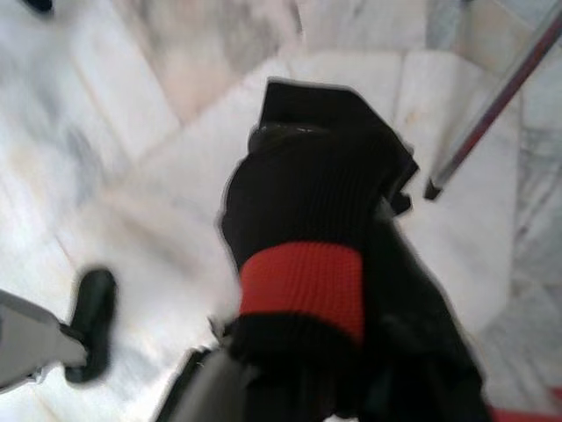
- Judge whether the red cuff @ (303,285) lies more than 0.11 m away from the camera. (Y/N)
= N
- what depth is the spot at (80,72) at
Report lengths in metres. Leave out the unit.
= 0.666
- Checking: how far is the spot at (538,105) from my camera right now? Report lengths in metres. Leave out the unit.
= 0.688
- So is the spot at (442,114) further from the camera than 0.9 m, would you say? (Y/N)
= N
